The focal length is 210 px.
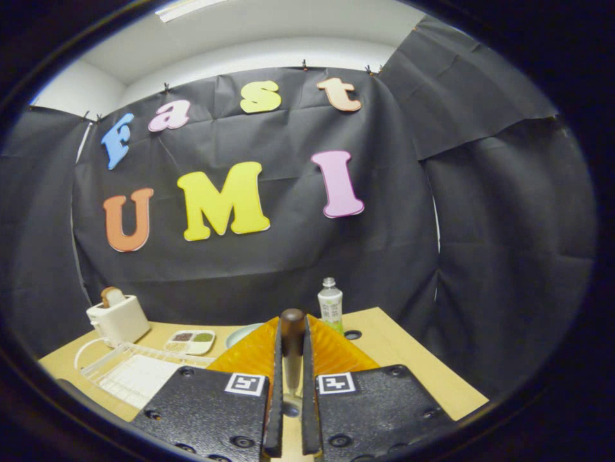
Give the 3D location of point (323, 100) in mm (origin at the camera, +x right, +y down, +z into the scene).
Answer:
(88, -715, 794)

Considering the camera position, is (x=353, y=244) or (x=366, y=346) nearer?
(x=366, y=346)

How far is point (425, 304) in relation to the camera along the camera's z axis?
2.639ft

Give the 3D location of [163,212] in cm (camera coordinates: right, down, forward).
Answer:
(-57.8, -9.2, 68.4)

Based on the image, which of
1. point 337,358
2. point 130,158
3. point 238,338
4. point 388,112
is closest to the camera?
point 337,358

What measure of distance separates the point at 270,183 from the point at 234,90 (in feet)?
2.058

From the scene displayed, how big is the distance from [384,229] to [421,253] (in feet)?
0.733

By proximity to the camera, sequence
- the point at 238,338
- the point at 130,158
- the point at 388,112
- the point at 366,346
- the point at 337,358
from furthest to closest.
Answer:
1. the point at 388,112
2. the point at 130,158
3. the point at 238,338
4. the point at 366,346
5. the point at 337,358

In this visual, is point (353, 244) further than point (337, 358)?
Yes

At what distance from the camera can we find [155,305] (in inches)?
25.79

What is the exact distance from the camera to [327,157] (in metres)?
0.789

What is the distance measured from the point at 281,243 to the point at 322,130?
22.72 inches

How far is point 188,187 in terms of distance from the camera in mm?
709

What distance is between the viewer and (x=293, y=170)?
0.782 metres

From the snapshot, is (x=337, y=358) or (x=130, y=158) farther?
(x=130, y=158)

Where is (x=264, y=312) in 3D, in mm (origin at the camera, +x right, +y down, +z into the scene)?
(-165, 365, 735)

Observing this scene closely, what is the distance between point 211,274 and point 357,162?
0.774 meters

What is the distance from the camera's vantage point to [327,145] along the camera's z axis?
0.798m

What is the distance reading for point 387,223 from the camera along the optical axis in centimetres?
81.5

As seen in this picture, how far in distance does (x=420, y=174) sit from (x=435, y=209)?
0.631 ft

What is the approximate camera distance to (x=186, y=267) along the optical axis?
69.8cm

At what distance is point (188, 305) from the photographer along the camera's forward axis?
687 mm

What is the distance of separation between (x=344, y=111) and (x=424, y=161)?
0.447 meters
